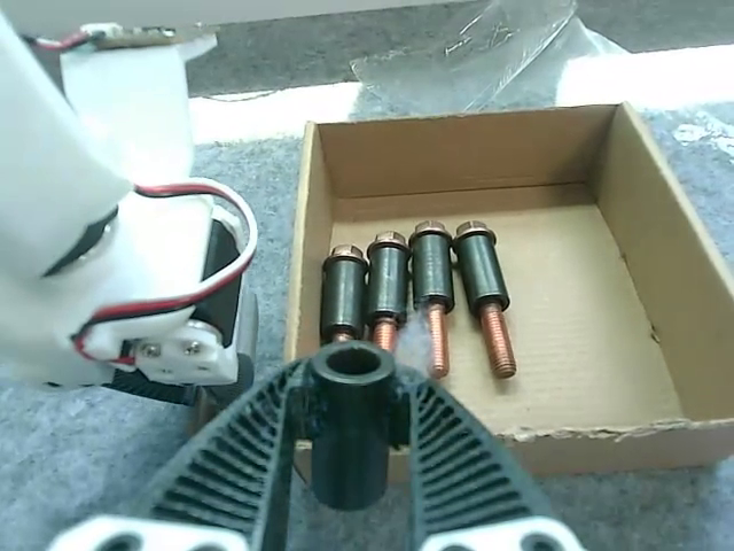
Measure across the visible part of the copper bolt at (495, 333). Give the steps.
Real size ≈ 3.2 cm
Edges: (488, 303), (506, 378)
Size in pixels = √((506 − 488)² + (378 − 303)²) = 77 px
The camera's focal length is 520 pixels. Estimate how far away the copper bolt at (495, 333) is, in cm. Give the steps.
Distance = focal length × real size / size in pixels = 520 × 3.2 / 77 = 21.6 cm
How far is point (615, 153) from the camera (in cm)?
24.7
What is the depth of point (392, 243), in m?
0.234
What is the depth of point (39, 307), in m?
0.116
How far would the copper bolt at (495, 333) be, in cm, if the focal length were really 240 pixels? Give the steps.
Distance = focal length × real size / size in pixels = 240 × 3.2 / 77 = 10.0 cm
